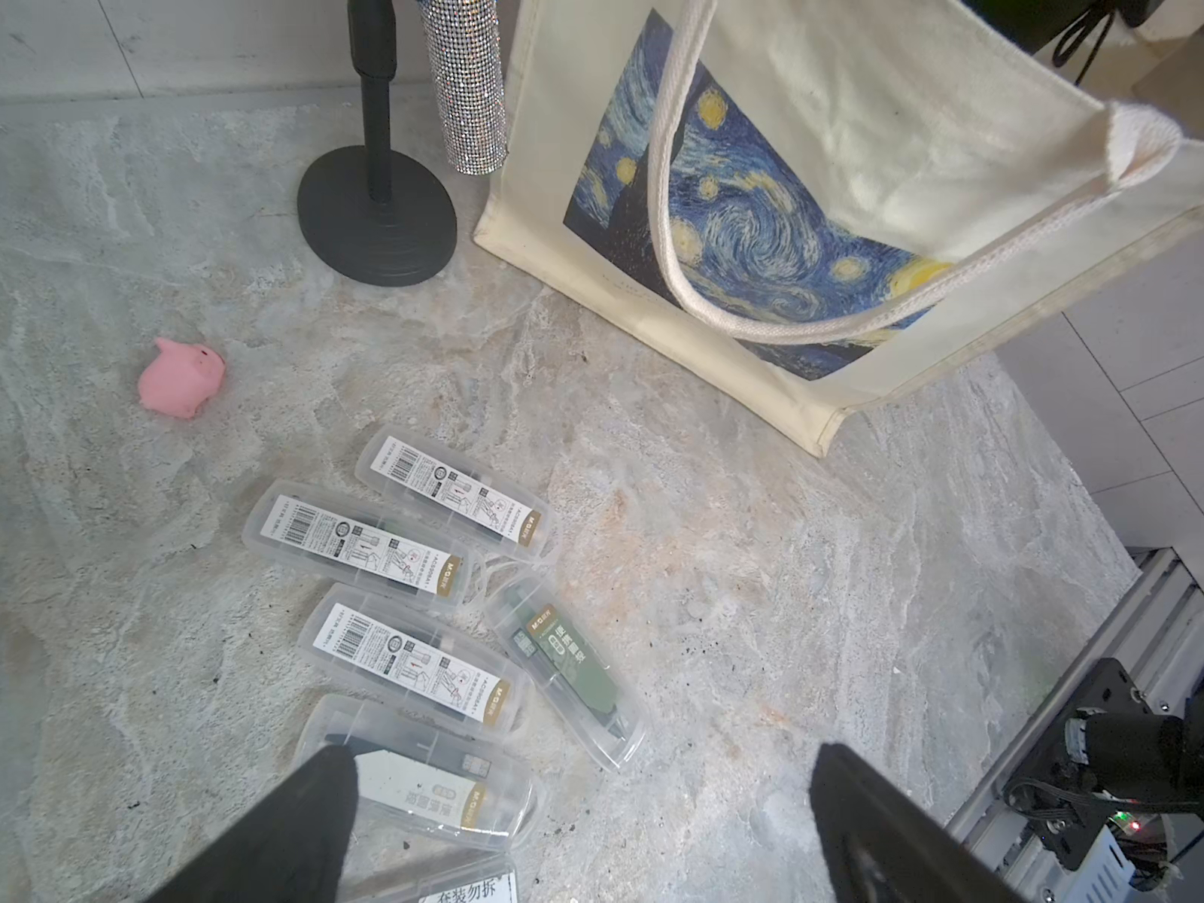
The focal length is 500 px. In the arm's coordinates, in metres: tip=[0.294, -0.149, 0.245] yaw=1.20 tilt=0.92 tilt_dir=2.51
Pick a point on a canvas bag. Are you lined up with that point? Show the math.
Canvas bag: at (877, 142)
Going straight down, the gripper lands at: (464, 724)
Gap right in the image ≈ 0.130 m
Gap up in the image ≈ 0.216 m
Image right, in the arm's axes = (cos(yaw), sin(yaw)) = (cos(1.20), sin(1.20)) = (0.362, 0.932)
Image up, in the arm's axes = (-sin(yaw), cos(yaw)) = (-0.932, 0.362)
Move = gap right * image right + gap up * image up = 0.130 * (0.362, 0.932) + 0.216 * (-0.932, 0.362) = (-0.154, 0.199) m
Goal = tip + move = (0.294, -0.149) + (-0.154, 0.199) = (0.140, 0.050) m
Length of the move = sqrt((-0.154)^2 + 0.199^2) = 0.252 m
Lined up (within 0.02 m)? 0.252 >= 0.02, so no
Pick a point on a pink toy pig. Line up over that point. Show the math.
Pink toy pig: at (180, 381)
Going straight down, the gripper lands at: (464, 724)
Gap right in the image ≈ -0.177 m
Gap up in the image ≈ 0.169 m
Image right, in the arm's axes = (cos(yaw), sin(yaw)) = (cos(1.20), sin(1.20)) = (0.362, 0.932)
Image up, in the arm's axes = (-sin(yaw), cos(yaw)) = (-0.932, 0.362)
Move = gap right * image right + gap up * image up = -0.177 * (0.362, 0.932) + 0.169 * (-0.932, 0.362) = (-0.222, -0.104) m
Goal = tip + move = (0.294, -0.149) + (-0.222, -0.104) = (0.072, -0.253) m
Length of the move = sqrt((-0.222)^2 + (-0.104)^2) = 0.245 m
Lined up to begin with (within 0.02 m)? 0.245 >= 0.02, so no
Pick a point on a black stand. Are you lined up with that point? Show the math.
Black stand: at (376, 208)
Going straight down, the gripper lands at: (464, 724)
Gap right in the image ≈ -0.096 m
Gap up in the image ≈ 0.323 m
Image right, in the arm's axes = (cos(yaw), sin(yaw)) = (cos(1.20), sin(1.20)) = (0.362, 0.932)
Image up, in the arm's axes = (-sin(yaw), cos(yaw)) = (-0.932, 0.362)
Move = gap right * image right + gap up * image up = -0.096 * (0.362, 0.932) + 0.323 * (-0.932, 0.362) = (-0.336, 0.027) m
Goal = tip + move = (0.294, -0.149) + (-0.336, 0.027) = (-0.042, -0.122) m
Length of the move = sqrt((-0.336)^2 + 0.027^2) = 0.337 m
Lined up (within 0.02 m)? 0.337 >= 0.02, so no
